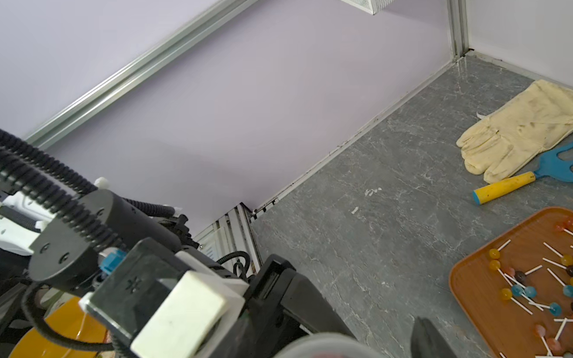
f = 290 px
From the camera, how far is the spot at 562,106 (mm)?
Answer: 486 mm
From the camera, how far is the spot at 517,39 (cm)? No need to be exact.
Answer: 58 cm
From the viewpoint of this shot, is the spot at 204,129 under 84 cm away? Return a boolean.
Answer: true
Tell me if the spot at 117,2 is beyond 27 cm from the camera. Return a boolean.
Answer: true
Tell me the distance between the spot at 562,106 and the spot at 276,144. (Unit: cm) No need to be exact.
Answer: 60 cm
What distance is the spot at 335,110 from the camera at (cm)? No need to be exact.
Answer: 73 cm
